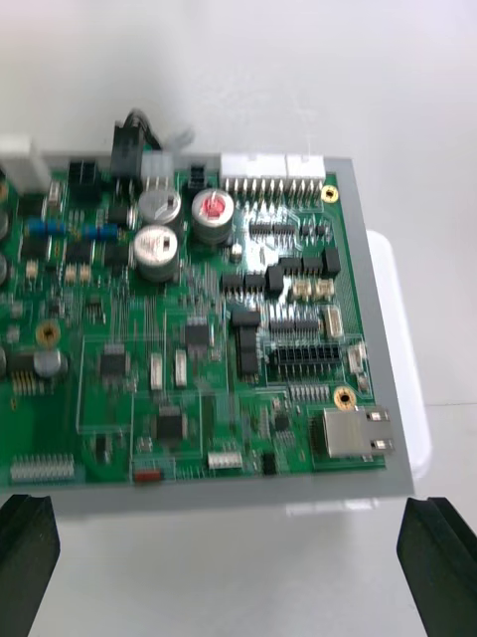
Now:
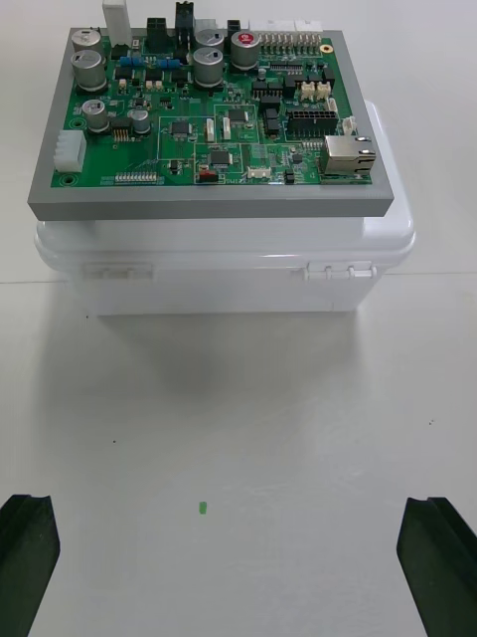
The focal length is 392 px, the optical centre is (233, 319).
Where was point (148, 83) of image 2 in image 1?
[70, 268]
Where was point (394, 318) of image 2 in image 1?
hidden
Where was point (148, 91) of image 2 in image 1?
[69, 284]
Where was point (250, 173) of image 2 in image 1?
[213, 460]
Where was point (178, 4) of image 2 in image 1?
[117, 129]
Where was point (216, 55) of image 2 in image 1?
[167, 244]
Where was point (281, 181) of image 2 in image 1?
[257, 472]
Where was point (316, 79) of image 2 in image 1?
[314, 264]
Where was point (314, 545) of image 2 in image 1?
out of view
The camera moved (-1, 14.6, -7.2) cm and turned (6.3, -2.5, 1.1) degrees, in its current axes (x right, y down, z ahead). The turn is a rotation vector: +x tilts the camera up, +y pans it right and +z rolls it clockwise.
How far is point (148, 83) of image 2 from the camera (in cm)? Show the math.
In image 1: (70, 268)
Lens distortion: small
Without the rotation = (70, 268) rotated by (-6.3, 2.5, -1.1) degrees = (90, 315)
Parallax in y = 315 - 83 = 232 px
Pixels from centre = 315 - 319 = -4 px
Depth = (focal length * move down - pixels from centre * move ahead) / parallax = (392 * 14.6 - (-4) * (-7.2)) / 232 = (5723.2 - 28.8) / 232 = 5694.4 / 232 = 24.5 cm
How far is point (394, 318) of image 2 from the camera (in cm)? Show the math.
In image 1: hidden, so can't triangulate
Depth: about 35.4 cm
